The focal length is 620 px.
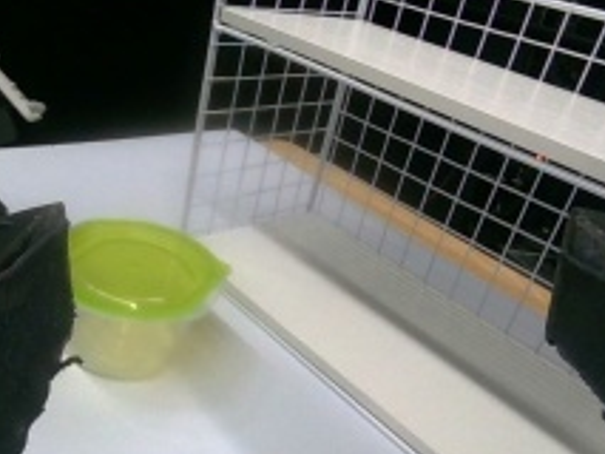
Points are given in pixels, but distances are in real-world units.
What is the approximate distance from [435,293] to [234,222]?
0.189 m

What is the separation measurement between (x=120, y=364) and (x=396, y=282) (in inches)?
9.75

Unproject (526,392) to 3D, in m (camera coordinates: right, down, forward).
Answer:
(0.148, 0.110, 0.427)

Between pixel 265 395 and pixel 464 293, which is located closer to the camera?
pixel 265 395

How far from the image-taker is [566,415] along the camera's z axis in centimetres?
41.7

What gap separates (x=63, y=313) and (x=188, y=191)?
0.401m

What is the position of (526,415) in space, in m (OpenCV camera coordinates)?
(0.141, 0.120, 0.408)

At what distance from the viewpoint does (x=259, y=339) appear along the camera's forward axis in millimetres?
433

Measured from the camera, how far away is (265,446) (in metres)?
0.349

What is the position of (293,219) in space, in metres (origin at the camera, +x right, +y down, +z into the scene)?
(-0.009, -0.007, 0.578)

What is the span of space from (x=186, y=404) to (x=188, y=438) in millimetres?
25

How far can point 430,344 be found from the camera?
0.451 metres

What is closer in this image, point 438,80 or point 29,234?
point 29,234

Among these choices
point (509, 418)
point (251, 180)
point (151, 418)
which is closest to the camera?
point (151, 418)

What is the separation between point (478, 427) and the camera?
15.19 inches

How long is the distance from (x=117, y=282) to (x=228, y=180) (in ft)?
0.996

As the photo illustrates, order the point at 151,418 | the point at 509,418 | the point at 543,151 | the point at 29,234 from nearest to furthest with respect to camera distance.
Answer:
the point at 29,234
the point at 543,151
the point at 151,418
the point at 509,418

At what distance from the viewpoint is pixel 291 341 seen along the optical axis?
0.427 m

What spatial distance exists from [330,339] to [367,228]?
20.6 cm

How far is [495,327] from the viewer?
494 mm

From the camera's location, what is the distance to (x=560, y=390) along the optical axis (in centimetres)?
44.1

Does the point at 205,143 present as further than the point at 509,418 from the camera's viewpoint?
Yes

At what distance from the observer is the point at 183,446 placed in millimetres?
333
